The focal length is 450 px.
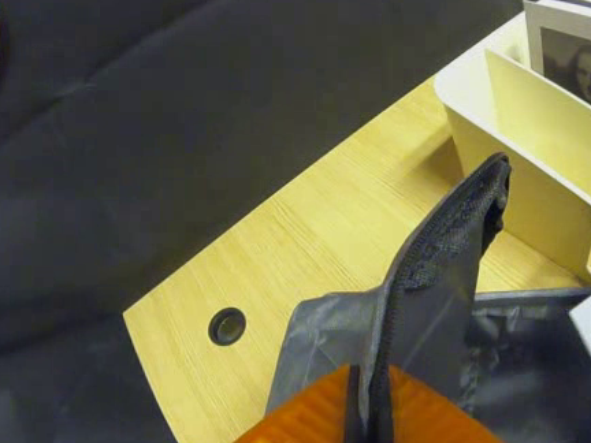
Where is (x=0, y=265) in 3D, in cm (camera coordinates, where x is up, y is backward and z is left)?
(-6.3, -42.6, 34.8)

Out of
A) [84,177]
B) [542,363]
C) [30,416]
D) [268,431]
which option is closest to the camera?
[268,431]

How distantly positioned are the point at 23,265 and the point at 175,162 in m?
0.24

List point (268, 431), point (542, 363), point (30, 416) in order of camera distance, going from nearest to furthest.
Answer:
point (268, 431)
point (542, 363)
point (30, 416)

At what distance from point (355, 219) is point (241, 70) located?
254mm

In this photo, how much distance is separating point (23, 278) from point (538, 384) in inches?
22.71

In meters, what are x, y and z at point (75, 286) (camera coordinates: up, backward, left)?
(-0.100, -0.523, 0.293)

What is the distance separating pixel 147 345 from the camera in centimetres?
57.7

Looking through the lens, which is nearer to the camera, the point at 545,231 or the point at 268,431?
the point at 268,431

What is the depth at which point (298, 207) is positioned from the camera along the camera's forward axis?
606 mm

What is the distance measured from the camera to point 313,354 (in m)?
0.43

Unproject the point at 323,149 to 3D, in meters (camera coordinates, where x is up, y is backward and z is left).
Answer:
(0.119, -0.629, -0.040)

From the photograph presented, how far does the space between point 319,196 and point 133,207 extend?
25.2 centimetres

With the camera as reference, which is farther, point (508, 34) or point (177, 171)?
point (177, 171)

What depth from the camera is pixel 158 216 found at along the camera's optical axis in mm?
533

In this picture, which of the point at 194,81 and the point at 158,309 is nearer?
the point at 194,81

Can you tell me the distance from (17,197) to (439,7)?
60.7cm

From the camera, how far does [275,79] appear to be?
0.49 metres

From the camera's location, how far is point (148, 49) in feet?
1.22

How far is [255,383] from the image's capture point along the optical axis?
1.572 feet

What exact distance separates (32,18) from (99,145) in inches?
6.60

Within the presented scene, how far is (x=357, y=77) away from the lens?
557mm

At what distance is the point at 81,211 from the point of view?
45.5 centimetres
